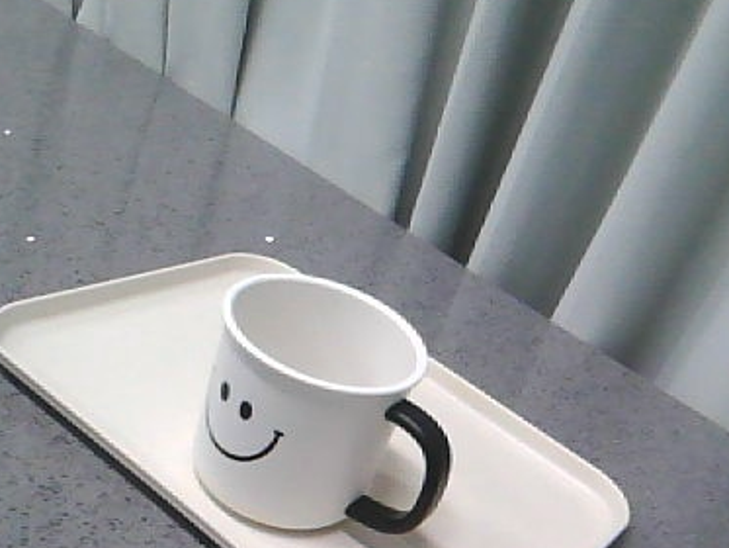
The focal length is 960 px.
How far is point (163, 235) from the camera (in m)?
0.645
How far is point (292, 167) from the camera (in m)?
0.819
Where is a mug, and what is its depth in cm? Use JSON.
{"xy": [339, 394], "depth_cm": 38.7}
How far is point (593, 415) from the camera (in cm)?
62.7
